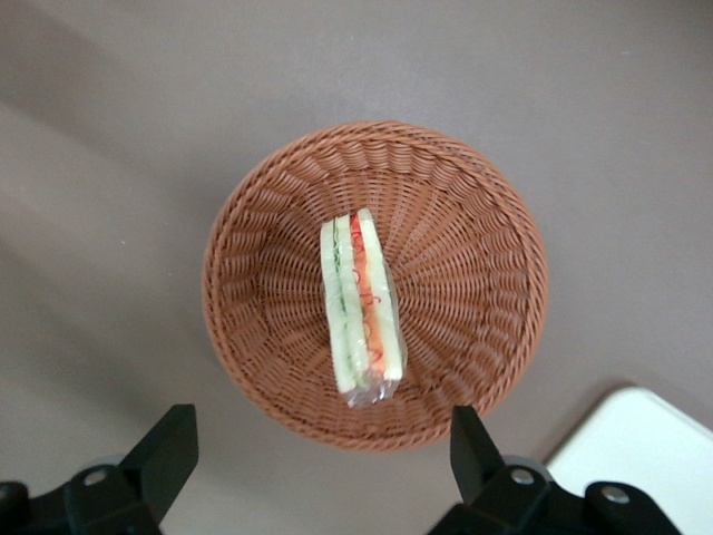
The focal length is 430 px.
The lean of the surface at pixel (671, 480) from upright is 90 degrees.
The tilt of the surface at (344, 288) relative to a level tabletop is 46 degrees.
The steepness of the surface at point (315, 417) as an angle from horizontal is 53 degrees.
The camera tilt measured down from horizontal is 77 degrees.
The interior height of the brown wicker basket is 4.6 centimetres.
